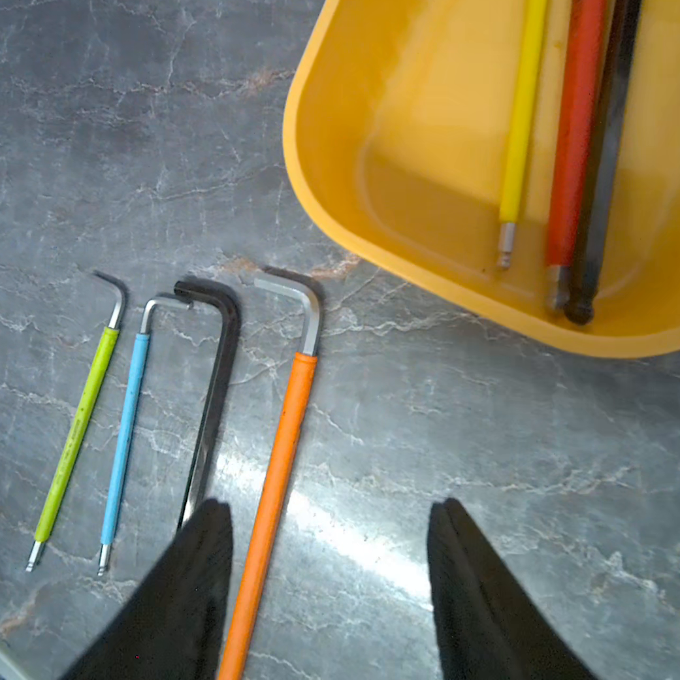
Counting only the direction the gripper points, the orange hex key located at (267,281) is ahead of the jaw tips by 143 millimeters.
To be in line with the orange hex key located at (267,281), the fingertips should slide 30 millimeters left.
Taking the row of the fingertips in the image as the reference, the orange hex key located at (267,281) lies above it.
